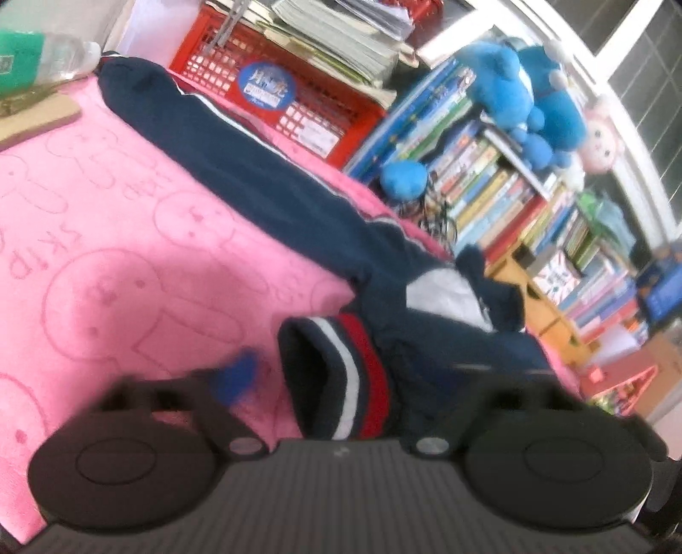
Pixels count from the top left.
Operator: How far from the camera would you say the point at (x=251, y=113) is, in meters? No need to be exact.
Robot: 0.45m.
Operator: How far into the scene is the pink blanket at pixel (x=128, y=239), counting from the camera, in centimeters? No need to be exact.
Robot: 15cm.
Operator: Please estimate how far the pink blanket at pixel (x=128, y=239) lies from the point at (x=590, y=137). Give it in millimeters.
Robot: 831mm.
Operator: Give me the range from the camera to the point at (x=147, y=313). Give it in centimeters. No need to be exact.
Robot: 14cm.
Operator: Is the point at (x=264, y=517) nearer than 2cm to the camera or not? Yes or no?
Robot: No.
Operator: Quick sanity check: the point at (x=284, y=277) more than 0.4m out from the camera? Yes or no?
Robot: No.
